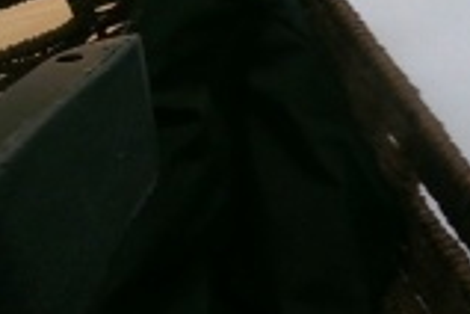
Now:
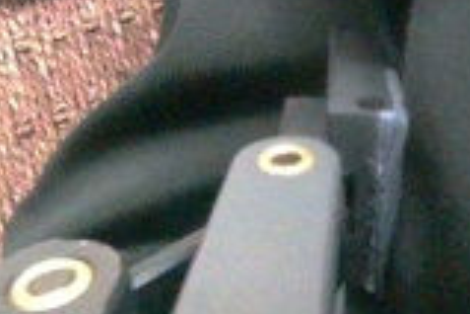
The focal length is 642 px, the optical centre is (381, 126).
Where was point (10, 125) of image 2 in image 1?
out of view
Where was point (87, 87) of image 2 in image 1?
hidden
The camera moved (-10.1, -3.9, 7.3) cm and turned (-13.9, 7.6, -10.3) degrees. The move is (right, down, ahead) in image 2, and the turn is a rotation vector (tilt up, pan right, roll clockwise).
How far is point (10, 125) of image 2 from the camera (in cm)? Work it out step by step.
In image 1: out of view, so can't triangulate
Estimated depth ≈ 18.8 cm
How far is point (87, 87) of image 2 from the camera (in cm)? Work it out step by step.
In image 1: hidden, so can't triangulate
Estimated depth ≈ 19.7 cm
